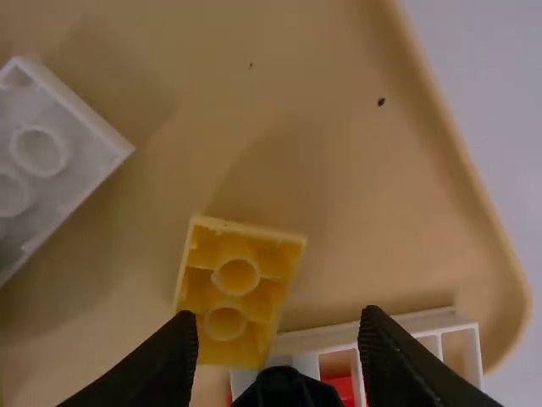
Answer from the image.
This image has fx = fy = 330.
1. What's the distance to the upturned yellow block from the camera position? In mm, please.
98 millimeters
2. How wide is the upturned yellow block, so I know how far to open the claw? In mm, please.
32 millimeters
